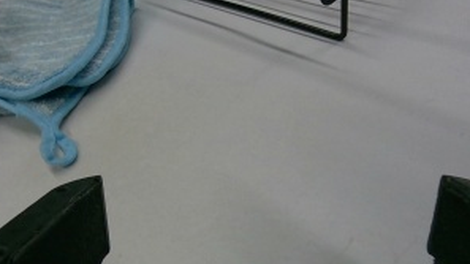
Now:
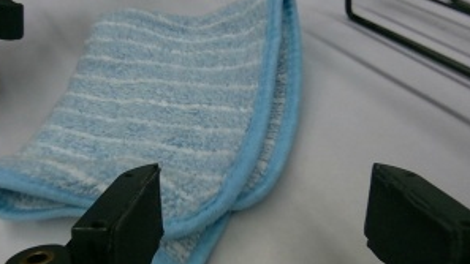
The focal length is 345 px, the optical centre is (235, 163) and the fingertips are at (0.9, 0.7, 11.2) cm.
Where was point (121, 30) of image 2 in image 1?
[13, 9]
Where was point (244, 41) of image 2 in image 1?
[93, 3]
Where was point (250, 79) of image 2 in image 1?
[93, 19]
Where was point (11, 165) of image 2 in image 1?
out of view
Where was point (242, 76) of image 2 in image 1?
[89, 19]
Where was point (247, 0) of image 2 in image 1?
out of view
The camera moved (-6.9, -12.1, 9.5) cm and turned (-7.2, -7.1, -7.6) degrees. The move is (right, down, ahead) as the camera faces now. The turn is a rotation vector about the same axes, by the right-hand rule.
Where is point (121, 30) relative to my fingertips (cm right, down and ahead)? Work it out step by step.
Same point in image 1: (13, 9)
Lens distortion: small
Without the rotation = (13, 9) rotated by (7.2, 7.1, 7.6) degrees = (81, -60)
Shift in y = -60 - 30 = -90 px
Pixels from centre = -60 - 163 = -223 px
Depth = (focal length * move down - pixels from centre * move ahead) / shift = (345 * (-12.1) - (-223) * 9.5) / (-90) = (-4174.5 - (-2118.5)) / (-90) = -2056 / (-90) = 22.8 cm
Right of the camera = (x - centre x) * depth / focal length = (121 - 235) * 22.8 / 345 = -7.5 cm
Down from the camera = (y - centre y) * depth / focal length = (30 - 163) * 22.8 / 345 = -8.8 cm
Offset = (right, down, depth) - fingertips = (-7.5, -8.8, 22.8) - (0.9, 0.7, 11.2) = (-8.4, -9.5, 11.6) cm
Between the fingers? no
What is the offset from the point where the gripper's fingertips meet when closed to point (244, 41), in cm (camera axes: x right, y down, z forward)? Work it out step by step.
Same point in image 1: (93, 3)
Lens distortion: small
Without the rotation = (93, 3) rotated by (7.2, 7.1, 7.6) degrees = (158, -61)
Shift in y = -61 - 41 = -102 px
Pixels from centre = -61 - 163 = -224 px
Depth = (focal length * move down - pixels from centre * move ahead) / shift = (345 * (-12.1) - (-224) * 9.5) / (-102) = (-4174.5 - (-2128)) / (-102) = -2046.5 / (-102) = 20.1 cm
Right of the camera = (x - centre x) * depth / focal length = (244 - 235) * 20.1 / 345 = 0.5 cm
Down from the camera = (y - centre y) * depth / focal length = (41 - 163) * 20.1 / 345 = -7.1 cm
Offset = (right, down, depth) - fingertips = (0.5, -7.1, 20.1) - (0.9, 0.7, 11.2) = (-0.4, -7.8, 8.9) cm
Between the fingers? no
